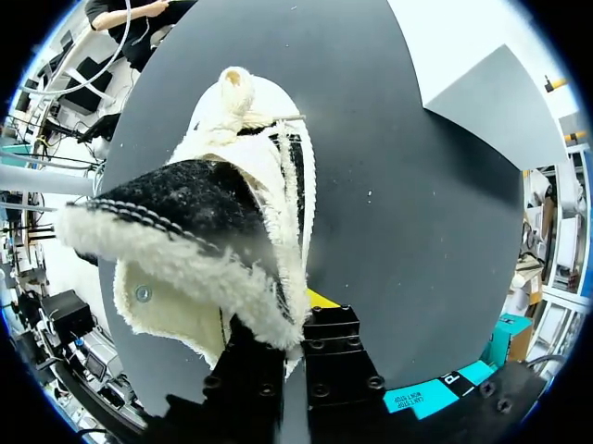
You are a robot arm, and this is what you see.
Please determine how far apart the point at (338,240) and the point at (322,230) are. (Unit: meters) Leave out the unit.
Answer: 0.016
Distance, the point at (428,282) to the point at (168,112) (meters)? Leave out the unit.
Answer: 0.335
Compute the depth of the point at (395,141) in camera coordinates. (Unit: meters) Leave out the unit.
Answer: 0.162
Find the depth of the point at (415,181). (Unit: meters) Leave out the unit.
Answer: 0.163
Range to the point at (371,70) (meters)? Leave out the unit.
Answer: 0.158
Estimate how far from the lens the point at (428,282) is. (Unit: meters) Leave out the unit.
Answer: 0.166
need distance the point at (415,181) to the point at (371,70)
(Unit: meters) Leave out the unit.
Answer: 0.132
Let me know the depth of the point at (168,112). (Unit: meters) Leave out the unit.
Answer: 0.154
